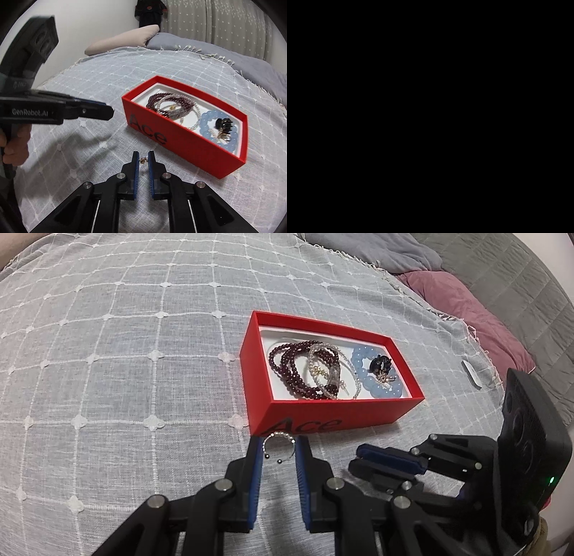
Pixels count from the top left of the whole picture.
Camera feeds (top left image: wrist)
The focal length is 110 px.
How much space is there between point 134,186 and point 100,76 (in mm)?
402

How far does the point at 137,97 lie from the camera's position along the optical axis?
0.17 m

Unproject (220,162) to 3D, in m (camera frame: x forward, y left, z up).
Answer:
(0.099, -0.087, -0.042)

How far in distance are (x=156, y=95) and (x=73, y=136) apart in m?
0.17

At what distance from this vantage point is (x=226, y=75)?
0.36 m

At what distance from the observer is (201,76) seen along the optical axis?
1.060 ft

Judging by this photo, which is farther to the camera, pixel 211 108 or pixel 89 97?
pixel 89 97

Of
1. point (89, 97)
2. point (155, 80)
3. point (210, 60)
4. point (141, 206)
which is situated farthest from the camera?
point (210, 60)

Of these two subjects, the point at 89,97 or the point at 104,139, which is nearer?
the point at 104,139

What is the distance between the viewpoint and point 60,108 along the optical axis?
2.48 inches

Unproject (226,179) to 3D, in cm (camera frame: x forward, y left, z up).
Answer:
(11.2, -11.8, -7.7)

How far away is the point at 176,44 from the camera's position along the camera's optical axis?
545 millimetres

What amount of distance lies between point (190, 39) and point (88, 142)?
2283mm

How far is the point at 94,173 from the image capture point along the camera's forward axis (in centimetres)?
13.7

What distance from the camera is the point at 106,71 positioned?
395 mm

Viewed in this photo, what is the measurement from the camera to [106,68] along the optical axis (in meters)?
0.42

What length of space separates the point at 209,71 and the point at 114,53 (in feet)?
1.97
